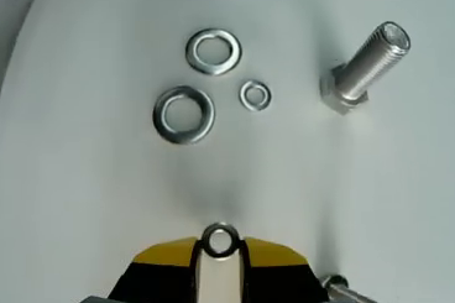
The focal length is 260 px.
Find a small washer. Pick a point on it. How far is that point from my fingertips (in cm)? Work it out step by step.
Where the fingertips would meet: at (218, 245), depth ≈ 12.5 cm
Small washer: at (208, 34), depth ≈ 16.8 cm
Forward = object depth − fingertip depth = 16.8 − 12.5 = 4.3 cm
Right of the fingertips ≈ -0.6 cm
Down from the fingertips ≈ -12.3 cm
Total distance = √(forward² + right² + down²) = √(4.3² + (-0.6)² + (-12.3)²) = 13.0 cm
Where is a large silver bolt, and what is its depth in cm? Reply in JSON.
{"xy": [345, 83], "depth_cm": 13.5}
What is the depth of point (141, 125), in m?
0.15
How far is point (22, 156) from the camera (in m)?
0.14
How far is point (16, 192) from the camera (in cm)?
13.6
